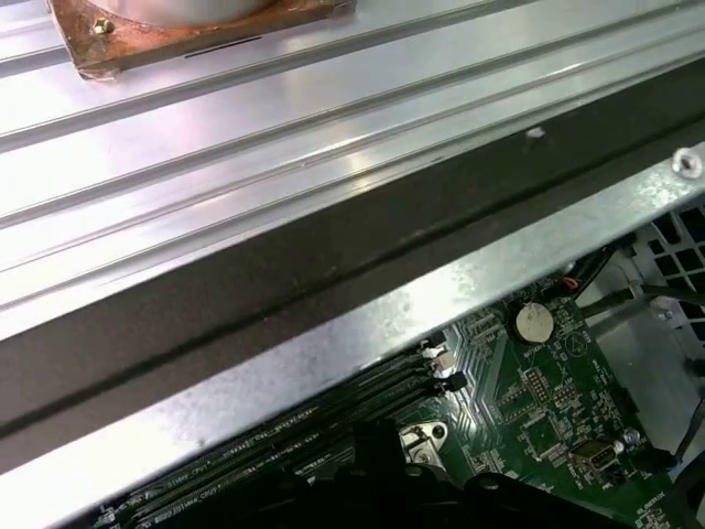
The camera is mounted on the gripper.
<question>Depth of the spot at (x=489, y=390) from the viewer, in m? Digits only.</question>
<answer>0.205</answer>
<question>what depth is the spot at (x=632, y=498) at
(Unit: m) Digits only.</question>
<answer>0.206</answer>
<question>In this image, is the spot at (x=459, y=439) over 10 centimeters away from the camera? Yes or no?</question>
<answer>Yes.</answer>
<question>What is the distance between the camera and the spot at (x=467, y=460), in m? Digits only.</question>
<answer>0.196</answer>
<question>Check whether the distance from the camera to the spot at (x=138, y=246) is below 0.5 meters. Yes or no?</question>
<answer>Yes.</answer>
